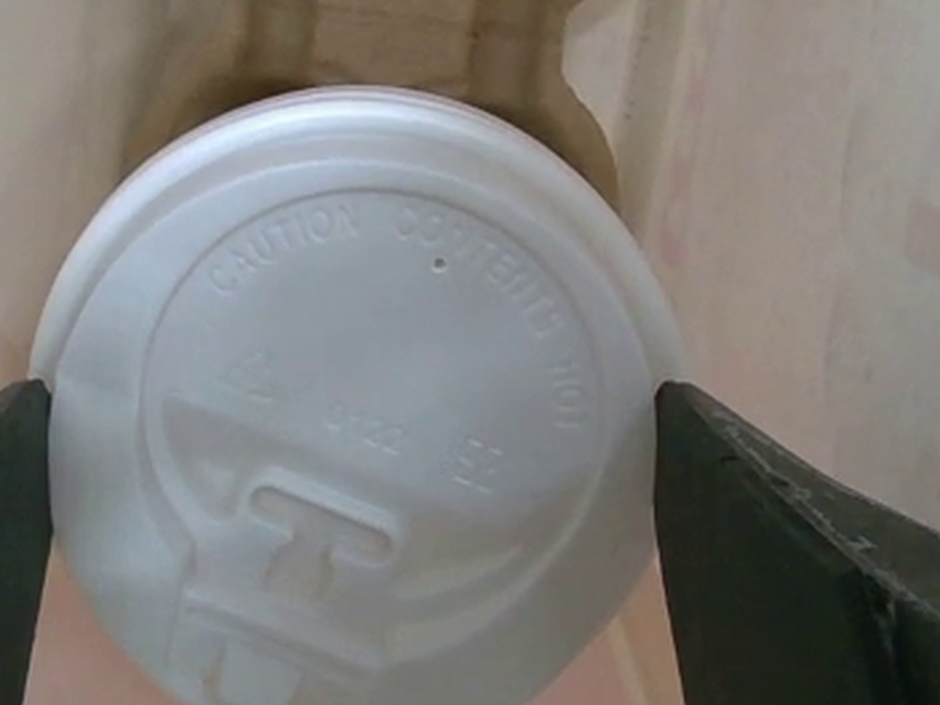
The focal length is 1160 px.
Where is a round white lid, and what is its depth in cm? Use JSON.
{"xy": [361, 343], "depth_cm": 14.1}
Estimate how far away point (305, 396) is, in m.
0.14
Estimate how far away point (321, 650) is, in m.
0.14
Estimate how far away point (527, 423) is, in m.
0.14
